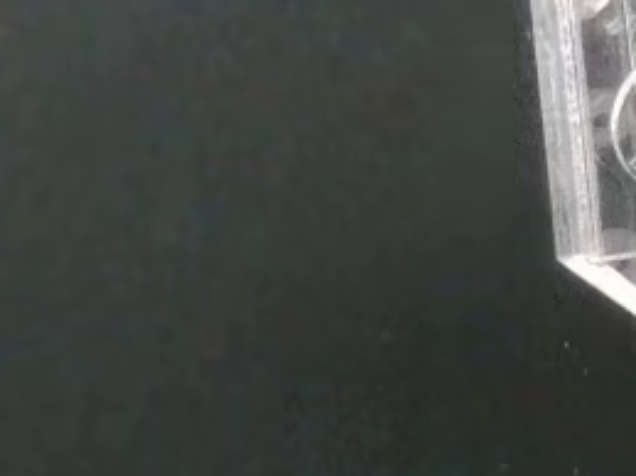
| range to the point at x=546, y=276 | 25.6cm |
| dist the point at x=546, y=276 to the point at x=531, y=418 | 2.4cm |
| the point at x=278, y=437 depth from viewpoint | 27.1cm |
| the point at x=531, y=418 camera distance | 25.3cm |
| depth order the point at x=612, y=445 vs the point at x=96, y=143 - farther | the point at x=96, y=143 |
